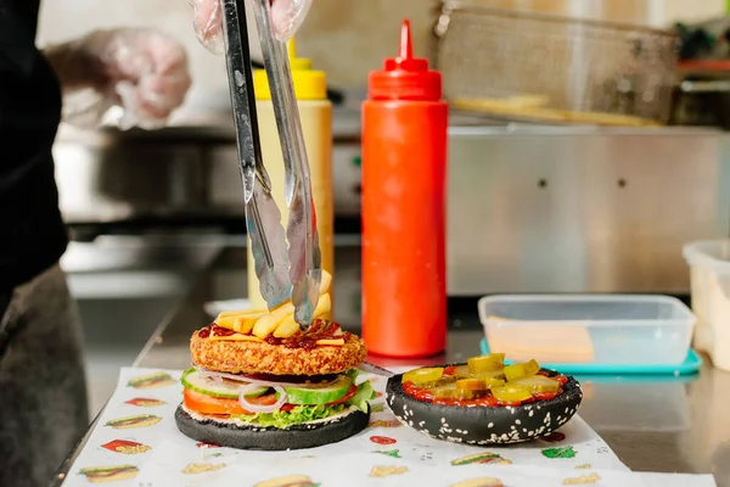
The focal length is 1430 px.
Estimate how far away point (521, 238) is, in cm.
127.6
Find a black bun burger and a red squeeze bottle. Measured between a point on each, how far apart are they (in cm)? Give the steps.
Black bun burger: at (273, 382), depth ≈ 89.7 cm
Red squeeze bottle: at (405, 208), depth ≈ 105.6 cm
Difference across the image ≈ 14.3 cm
Depth difference = 105.6 - 89.7 = 15.9 cm
Distance = √(difference across the image² + depth difference²) = √(14.3² + 15.9²) = 21.4 cm
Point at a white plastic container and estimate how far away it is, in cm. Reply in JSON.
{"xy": [588, 329], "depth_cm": 107.5}
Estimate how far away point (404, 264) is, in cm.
105.6
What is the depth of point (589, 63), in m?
1.422
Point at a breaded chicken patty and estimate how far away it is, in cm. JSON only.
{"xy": [276, 357], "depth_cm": 88.9}
